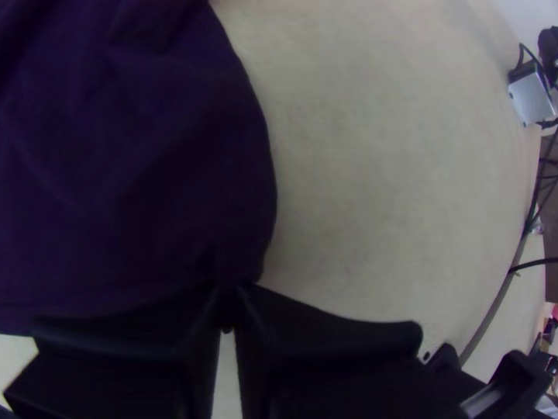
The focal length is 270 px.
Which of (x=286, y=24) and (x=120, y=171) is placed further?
(x=286, y=24)

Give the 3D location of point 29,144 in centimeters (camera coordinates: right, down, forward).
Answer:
(-13.0, -3.7, 9.2)

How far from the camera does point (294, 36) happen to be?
0.138 meters

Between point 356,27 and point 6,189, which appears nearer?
point 6,189

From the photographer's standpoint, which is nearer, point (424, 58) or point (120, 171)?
point (120, 171)

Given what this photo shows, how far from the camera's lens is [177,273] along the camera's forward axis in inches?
4.52

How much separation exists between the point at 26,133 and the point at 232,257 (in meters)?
0.133

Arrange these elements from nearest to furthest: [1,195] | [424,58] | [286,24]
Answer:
[1,195]
[286,24]
[424,58]

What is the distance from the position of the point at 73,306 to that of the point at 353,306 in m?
0.151

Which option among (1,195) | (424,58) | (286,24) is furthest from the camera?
(424,58)

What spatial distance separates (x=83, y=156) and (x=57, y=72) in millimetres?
60

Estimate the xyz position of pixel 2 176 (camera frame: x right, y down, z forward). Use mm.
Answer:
(-150, -20, 87)

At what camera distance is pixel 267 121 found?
0.427 feet

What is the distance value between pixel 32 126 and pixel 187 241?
110mm

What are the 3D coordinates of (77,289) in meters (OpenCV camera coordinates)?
(-0.100, 0.041, 0.102)

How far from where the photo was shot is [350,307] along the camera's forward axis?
136 millimetres

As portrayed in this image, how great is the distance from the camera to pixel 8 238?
0.089m

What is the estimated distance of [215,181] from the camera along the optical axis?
119 millimetres

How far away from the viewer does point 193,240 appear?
0.115m

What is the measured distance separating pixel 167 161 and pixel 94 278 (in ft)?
0.226

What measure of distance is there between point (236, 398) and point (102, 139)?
15.3 centimetres

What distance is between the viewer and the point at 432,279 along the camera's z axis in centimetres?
15.2

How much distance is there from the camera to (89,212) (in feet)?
0.337
